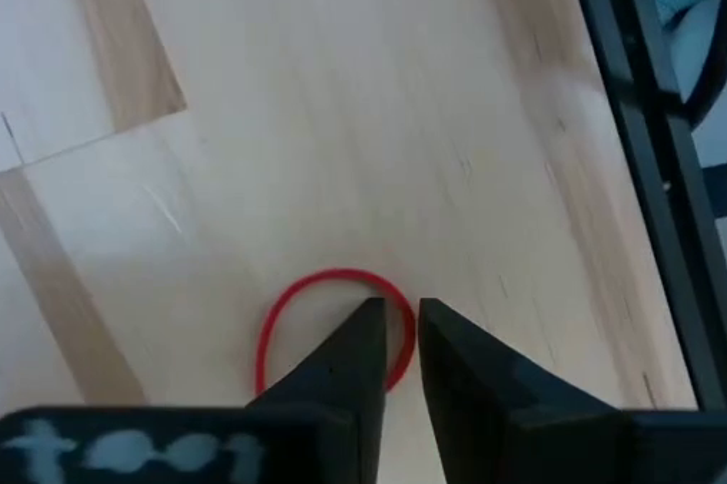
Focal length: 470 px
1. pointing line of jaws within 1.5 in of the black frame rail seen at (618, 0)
No
